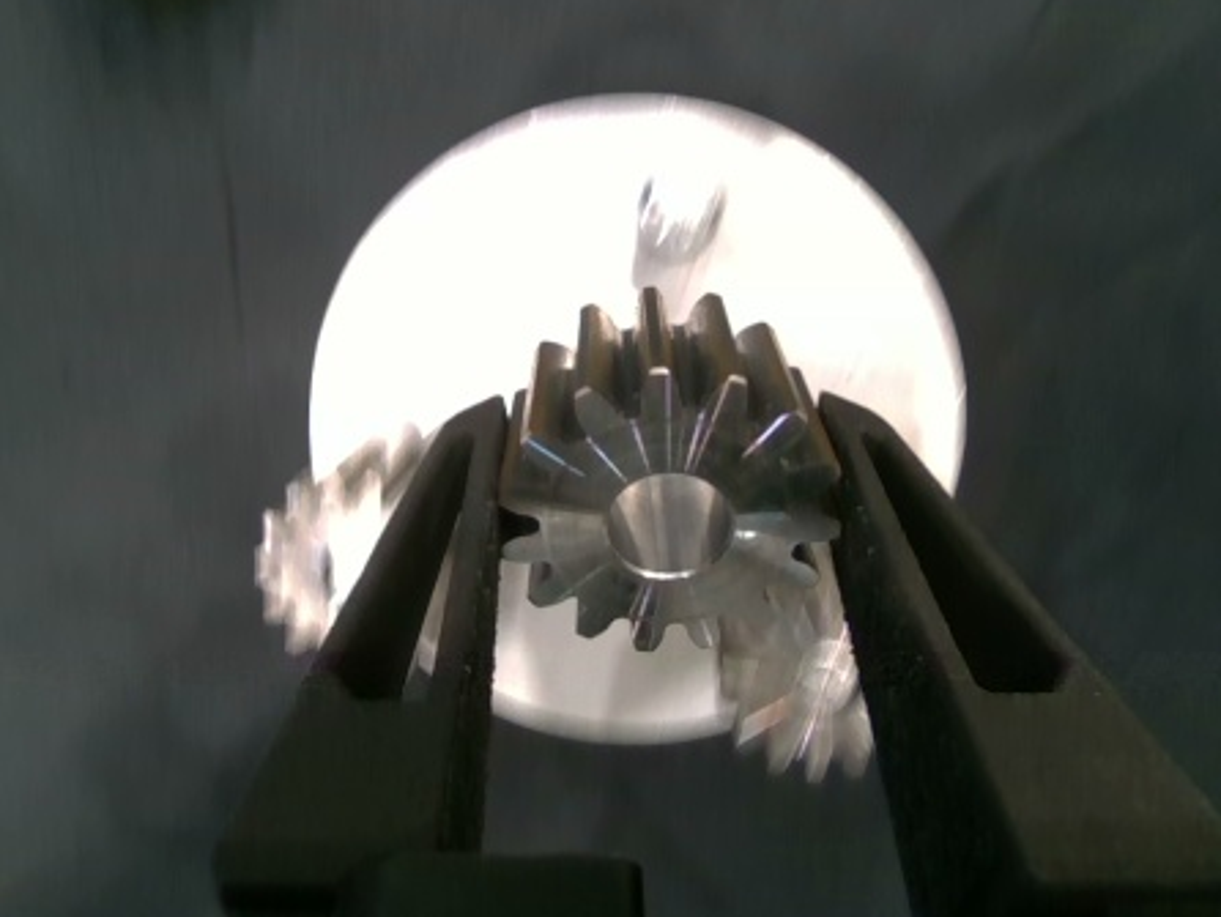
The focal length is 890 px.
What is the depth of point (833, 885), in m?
0.230
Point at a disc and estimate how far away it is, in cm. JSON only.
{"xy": [518, 236], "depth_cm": 17.9}
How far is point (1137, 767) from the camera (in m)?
0.069
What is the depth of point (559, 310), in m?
0.184
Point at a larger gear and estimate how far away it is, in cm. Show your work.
Position in the image: (669, 463)
Edges: (505, 470), (836, 470)
Span in the image = 836 - 505 = 331 px
True span: about 3.9 cm
Distance from the camera = focal length * true span / span in the image = 890 * 3.9 / 331 = 10.5 cm
